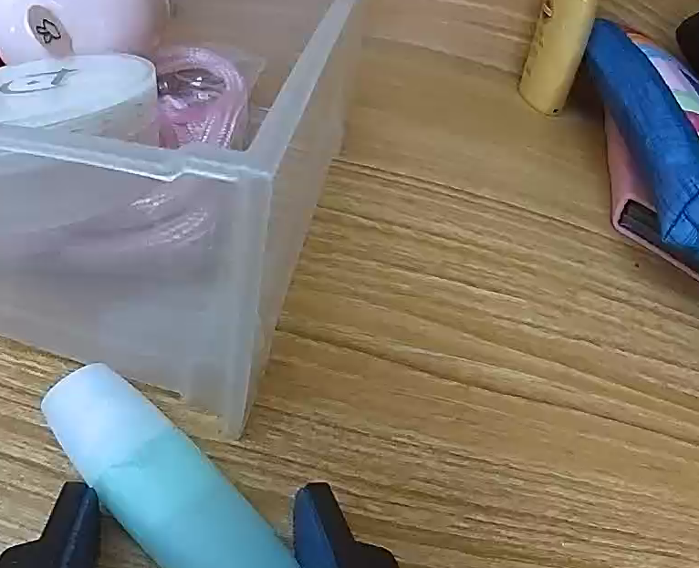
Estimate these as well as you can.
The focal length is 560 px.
[INFO] viewer distance to the point at x=164, y=16: 17.1cm
[INFO] the point at x=152, y=471 z distance from camera: 10.5cm
[INFO] the point at x=440, y=415 z-depth: 15.3cm
[INFO] the point at x=241, y=411 depth estimate: 12.6cm
[INFO] the point at x=480, y=405 compared to the point at x=108, y=246, nearer: the point at x=108, y=246
[INFO] the point at x=174, y=131 depth estimate: 17.8cm
